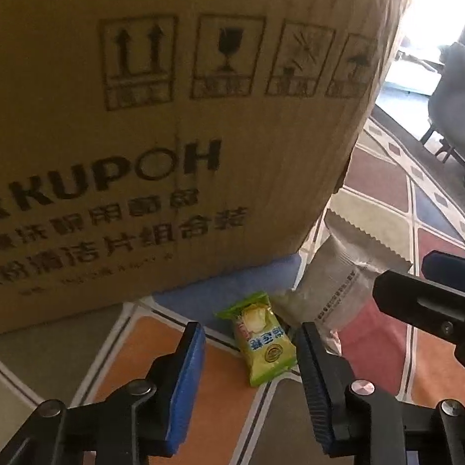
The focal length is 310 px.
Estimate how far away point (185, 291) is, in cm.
15.5
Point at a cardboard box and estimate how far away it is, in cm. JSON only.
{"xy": [100, 125], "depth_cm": 6.0}
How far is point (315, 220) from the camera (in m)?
0.141
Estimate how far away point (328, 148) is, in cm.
9.9
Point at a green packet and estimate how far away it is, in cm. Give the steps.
Pixel: (269, 353)
Opposite edges: (240, 301), (277, 375)
Apparent size = √((277 − 240)² + (375 − 301)²) = 83 px
Actual size ≈ 3.6 cm
Distance from the camera = focal length × actual size / apparent size = 310 × 3.6 / 83 = 13.4 cm
